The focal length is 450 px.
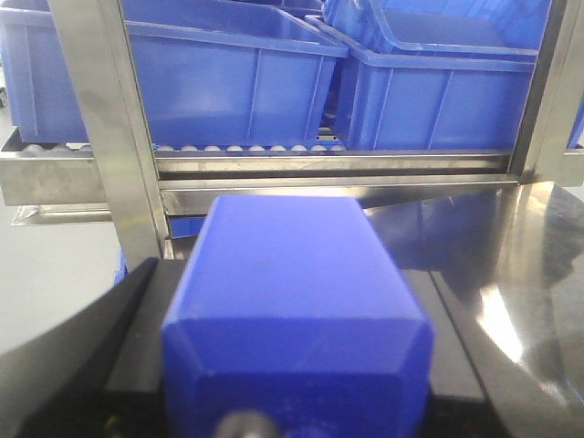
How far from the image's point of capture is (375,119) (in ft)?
2.302

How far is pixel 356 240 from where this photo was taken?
0.096 metres

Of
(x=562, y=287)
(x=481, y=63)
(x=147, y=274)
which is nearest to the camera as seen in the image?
(x=147, y=274)

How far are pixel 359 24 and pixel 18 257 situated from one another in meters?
1.679

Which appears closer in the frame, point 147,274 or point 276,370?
point 276,370

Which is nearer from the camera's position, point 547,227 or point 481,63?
point 547,227

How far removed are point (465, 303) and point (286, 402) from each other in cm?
47.3

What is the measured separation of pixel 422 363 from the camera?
70 mm

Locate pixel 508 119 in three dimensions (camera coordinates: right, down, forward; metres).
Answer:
(0.377, -0.132, 0.752)

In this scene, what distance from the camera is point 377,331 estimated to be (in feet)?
0.232

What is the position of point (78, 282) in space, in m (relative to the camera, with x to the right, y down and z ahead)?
(-0.742, 0.309, 1.673)

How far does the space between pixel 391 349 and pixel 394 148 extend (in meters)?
0.694

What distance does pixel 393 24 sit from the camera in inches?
36.41

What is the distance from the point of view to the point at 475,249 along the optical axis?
0.574 m

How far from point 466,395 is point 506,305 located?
476 millimetres

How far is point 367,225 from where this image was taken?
0.342 ft

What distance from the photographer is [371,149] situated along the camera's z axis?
72.5cm

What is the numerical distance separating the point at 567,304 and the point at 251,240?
0.512 metres

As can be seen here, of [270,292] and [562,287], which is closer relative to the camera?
[270,292]

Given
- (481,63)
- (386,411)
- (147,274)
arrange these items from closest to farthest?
1. (386,411)
2. (147,274)
3. (481,63)

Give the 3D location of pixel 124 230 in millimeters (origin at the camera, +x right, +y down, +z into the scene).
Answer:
(-205, 42, 595)

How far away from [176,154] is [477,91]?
47.5cm

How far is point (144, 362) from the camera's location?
7.8 cm
